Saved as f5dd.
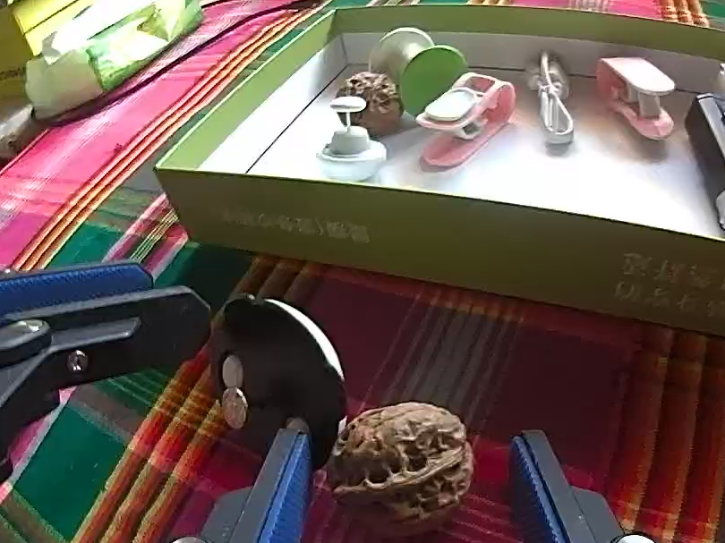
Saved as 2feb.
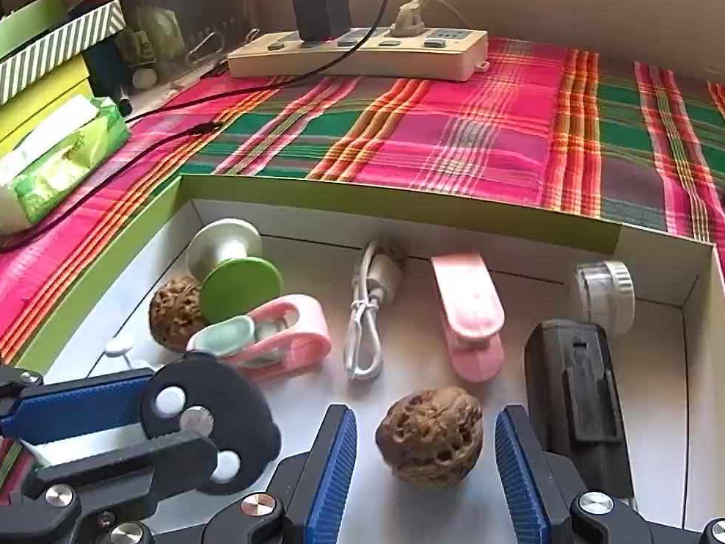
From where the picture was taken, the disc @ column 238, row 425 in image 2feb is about 127 mm away.
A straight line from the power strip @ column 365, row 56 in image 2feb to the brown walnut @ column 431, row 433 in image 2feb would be 335 mm long.
